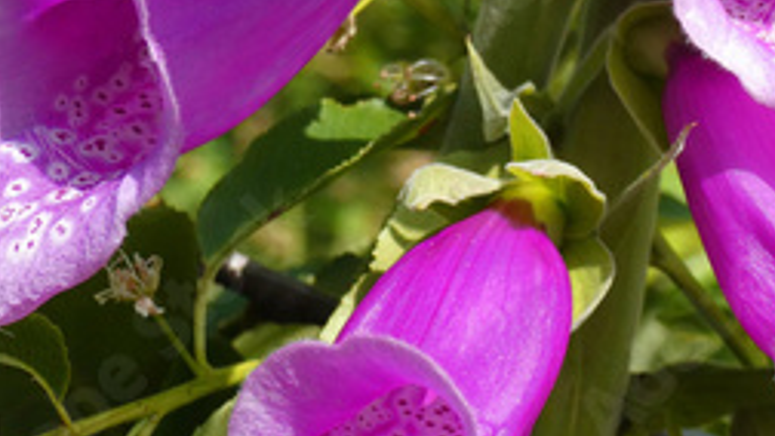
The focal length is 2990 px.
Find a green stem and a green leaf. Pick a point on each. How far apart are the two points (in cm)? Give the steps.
Green stem: pixel (81, 431), depth ≈ 24.7 cm
Green leaf: pixel (296, 167), depth ≈ 27.0 cm
Offset across the image ≈ 2.7 cm
Depth offset = 27.0 − 24.7 = 2.3 cm
Straight-line distance = √(offset across the image² + depth offset²) = √(2.7² + 2.3²) = 3.5 cm
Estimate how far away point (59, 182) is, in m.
0.229
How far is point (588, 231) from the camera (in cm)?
24.4
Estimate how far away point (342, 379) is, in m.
0.220
